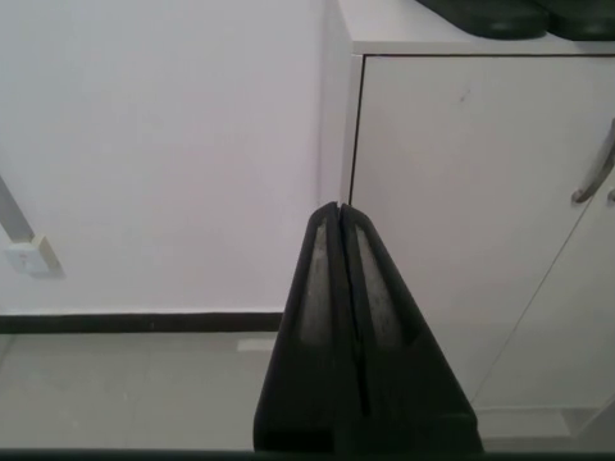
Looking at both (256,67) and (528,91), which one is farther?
(256,67)

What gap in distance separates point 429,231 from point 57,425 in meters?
0.69

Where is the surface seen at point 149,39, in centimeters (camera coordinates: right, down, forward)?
(-17.7, -21.4, 46.7)

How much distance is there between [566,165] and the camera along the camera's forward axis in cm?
31.7

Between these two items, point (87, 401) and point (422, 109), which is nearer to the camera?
point (422, 109)

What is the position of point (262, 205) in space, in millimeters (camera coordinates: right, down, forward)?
(-67, -37, 615)

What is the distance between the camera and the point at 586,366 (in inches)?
20.81

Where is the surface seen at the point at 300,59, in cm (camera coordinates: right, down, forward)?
(-0.8, -19.6, 48.1)

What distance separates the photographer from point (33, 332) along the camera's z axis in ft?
2.56

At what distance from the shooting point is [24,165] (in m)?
0.56

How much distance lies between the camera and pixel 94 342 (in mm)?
777

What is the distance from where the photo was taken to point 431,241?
0.36 metres

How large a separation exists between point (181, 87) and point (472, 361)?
19.03 inches

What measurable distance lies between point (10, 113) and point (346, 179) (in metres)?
0.46

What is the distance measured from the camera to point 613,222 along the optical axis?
1.181 feet

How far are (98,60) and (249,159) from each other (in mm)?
209

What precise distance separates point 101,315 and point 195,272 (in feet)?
0.70

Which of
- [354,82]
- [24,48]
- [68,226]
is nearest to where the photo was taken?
[354,82]

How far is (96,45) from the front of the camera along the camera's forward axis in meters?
0.47

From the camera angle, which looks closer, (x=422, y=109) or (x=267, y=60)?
(x=422, y=109)

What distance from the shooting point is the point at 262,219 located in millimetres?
632

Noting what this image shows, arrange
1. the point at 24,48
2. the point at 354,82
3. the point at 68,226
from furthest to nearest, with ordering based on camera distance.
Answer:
the point at 68,226 > the point at 24,48 > the point at 354,82

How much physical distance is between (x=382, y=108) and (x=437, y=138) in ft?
0.16
